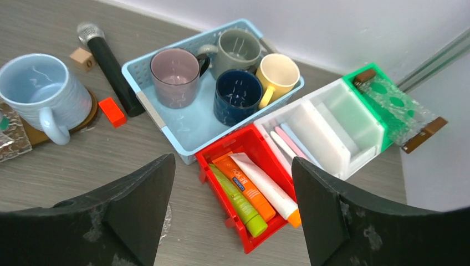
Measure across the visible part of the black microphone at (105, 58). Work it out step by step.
Real size ≈ 22.5 cm
Opposite edges: (82, 22), (141, 113)
Size in the image = sqrt((141 - 82)^2 + (113 - 22)^2) = 108 px
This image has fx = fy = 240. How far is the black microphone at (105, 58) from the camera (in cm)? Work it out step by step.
Distance from the camera = focal length * real size / size in the image = 240 * 22.5 / 108 = 50.0 cm
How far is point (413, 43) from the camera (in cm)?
55.7
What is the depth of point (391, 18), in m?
0.518
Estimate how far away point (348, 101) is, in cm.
52.0
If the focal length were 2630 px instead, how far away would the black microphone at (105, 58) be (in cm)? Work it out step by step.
Distance from the camera = focal length * real size / size in the image = 2630 * 22.5 / 108 = 547.9 cm
